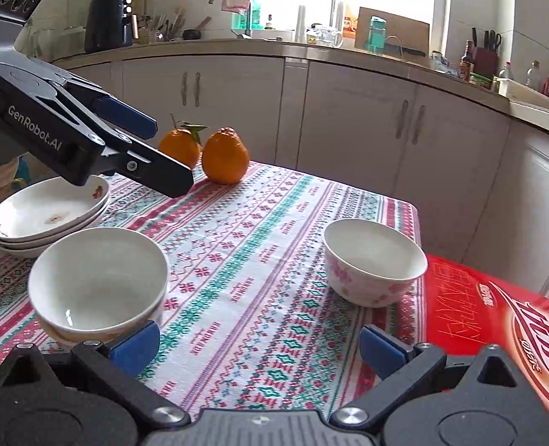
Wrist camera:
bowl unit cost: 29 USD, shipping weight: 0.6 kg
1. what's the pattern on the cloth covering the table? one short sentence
It has colorful stripes with rows of small geometric motifs.
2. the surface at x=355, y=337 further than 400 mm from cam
No.
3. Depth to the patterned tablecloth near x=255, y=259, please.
355 mm.
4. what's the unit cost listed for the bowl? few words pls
29 USD
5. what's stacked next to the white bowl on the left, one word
plates
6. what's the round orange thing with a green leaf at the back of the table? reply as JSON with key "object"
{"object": "orange"}
